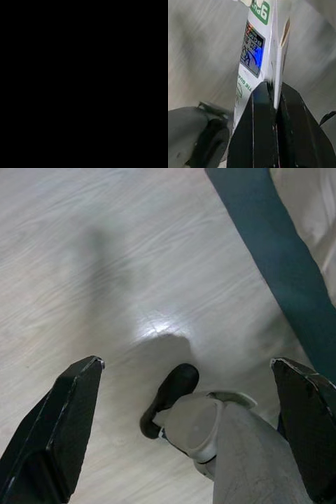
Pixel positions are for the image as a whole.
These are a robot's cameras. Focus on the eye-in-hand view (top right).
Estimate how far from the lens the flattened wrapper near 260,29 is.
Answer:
12 centimeters
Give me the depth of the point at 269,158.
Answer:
7 centimeters
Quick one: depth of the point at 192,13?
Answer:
71 centimeters
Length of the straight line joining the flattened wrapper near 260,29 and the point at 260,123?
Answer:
6 centimeters
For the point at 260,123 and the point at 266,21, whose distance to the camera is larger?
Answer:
the point at 266,21
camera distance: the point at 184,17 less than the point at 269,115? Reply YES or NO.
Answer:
NO
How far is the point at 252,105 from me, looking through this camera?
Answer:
9 centimeters
